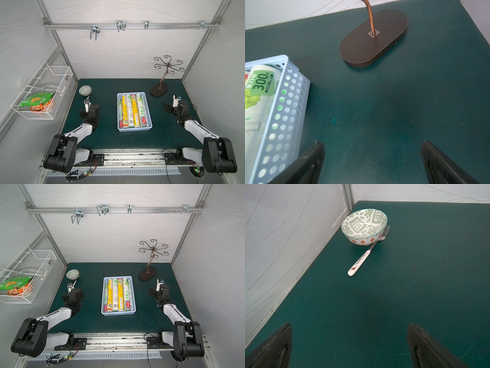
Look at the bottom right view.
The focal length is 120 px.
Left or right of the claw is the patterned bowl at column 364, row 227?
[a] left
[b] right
b
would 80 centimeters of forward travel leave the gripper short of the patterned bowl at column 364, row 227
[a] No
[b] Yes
a
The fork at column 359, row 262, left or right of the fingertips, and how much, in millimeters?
right: 20 millimeters
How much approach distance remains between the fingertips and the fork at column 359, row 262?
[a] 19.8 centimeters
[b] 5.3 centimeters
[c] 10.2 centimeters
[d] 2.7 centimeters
a
